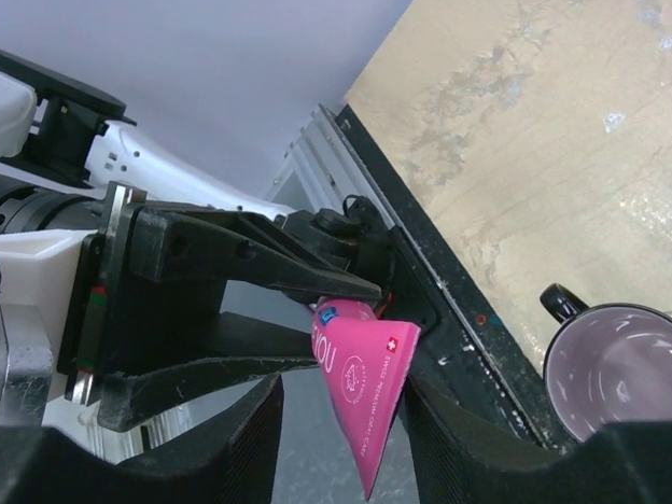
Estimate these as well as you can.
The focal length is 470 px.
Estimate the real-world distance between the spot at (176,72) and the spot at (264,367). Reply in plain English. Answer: The spot at (176,72) and the spot at (264,367) sit about 20.0 in from each other.
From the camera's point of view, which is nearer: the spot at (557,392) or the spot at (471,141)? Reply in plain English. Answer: In the depth comparison of the spot at (557,392) and the spot at (471,141), the closer one is the spot at (557,392).
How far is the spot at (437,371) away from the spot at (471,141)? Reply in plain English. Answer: The spot at (437,371) and the spot at (471,141) are 9.3 in apart.
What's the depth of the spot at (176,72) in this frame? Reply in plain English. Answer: From the viewpoint of this photo, the spot at (176,72) is 23.5 in away.
